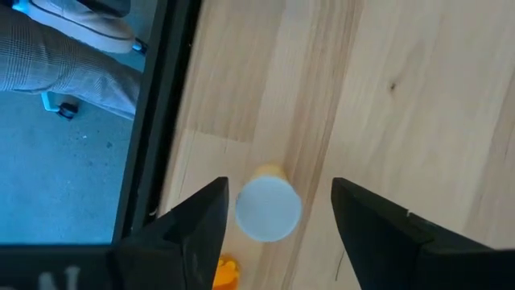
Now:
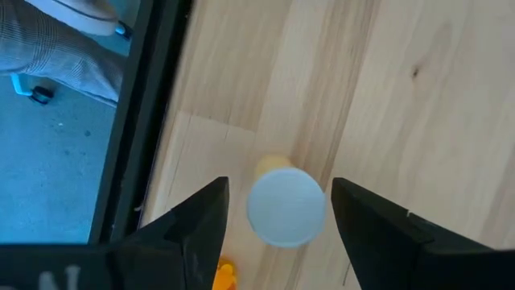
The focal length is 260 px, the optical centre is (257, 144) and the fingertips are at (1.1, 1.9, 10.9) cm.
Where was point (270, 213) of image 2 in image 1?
[257, 213]
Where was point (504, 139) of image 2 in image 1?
[480, 143]
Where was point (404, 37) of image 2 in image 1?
[380, 55]
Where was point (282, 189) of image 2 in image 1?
[265, 193]
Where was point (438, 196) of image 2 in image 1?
[423, 194]
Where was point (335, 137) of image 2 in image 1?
[322, 146]
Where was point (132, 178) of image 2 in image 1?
[147, 187]
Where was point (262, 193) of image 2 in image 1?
[249, 197]
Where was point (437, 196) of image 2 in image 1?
[421, 194]
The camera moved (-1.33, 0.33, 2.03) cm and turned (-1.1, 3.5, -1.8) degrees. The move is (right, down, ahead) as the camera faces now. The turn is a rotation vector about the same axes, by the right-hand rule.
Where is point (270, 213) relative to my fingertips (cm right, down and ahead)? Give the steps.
Same point in image 1: (257, 213)
Lens distortion: small
With the camera's turn undone = (257, 213) rotated by (1.1, -3.5, 1.8) degrees = (239, 208)
Parallax in x = 239 - 270 = -31 px
Pixels from centre = 239 - 257 = -18 px
Depth = (focal length * move right - pixels from centre * move ahead) / parallax = (260 * (-1.33) - (-18) * 2.03) / (-31) = (-345.8 - (-36.54)) / (-31) = -309.26 / (-31) = 10.0 cm
Right of the camera = (x - centre x) * depth / focal length = (270 - 257) * 10.0 / 260 = 0.5 cm
Down from the camera = (y - centre y) * depth / focal length = (213 - 144) * 10.0 / 260 = 2.7 cm
Offset = (right, down, depth) - fingertips = (0.5, 2.7, 10.0) - (1.1, 1.9, 10.9) = (-0.6, 0.8, -0.9) cm
Between the fingers? yes
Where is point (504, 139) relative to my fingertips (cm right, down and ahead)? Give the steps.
Same point in image 1: (480, 143)
Lens distortion: small
With the camera's turn undone = (480, 143) rotated by (1.1, -3.5, 1.8) degrees = (454, 145)
Parallax in x = 454 - 504 = -50 px
Pixels from centre = 454 - 257 = 197 px
Depth = (focal length * move right - pixels from centre * move ahead) / parallax = (260 * (-1.33) - 197 * 2.03) / (-50) = (-345.8 - 399.91) / (-50) = -745.71 / (-50) = 14.9 cm
Right of the camera ~ 14.5 cm
Down from the camera ~ -0.3 cm
Offset = (right, down, depth) - fingertips = (14.5, -0.3, 14.9) - (1.1, 1.9, 10.9) = (13.4, -2.2, 4.0) cm
Between the fingers? no
